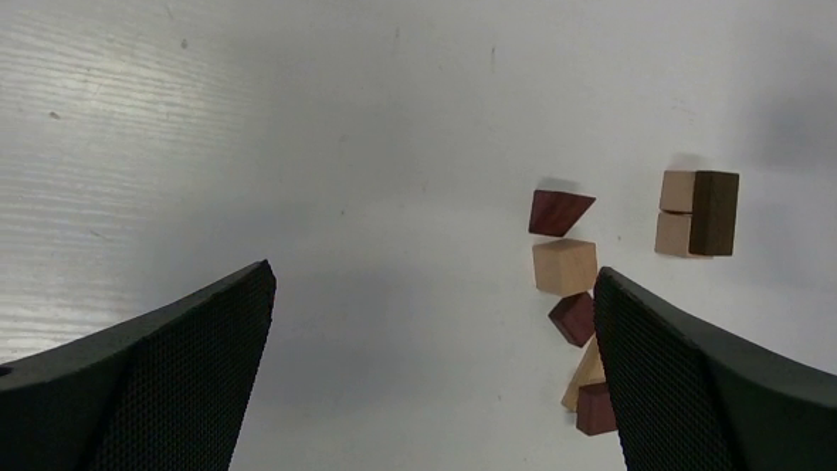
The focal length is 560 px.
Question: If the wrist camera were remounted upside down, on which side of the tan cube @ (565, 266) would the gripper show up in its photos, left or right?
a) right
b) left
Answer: a

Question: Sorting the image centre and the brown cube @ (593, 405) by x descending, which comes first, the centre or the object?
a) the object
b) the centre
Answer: a

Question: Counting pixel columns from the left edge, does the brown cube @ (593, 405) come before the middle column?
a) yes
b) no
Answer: b

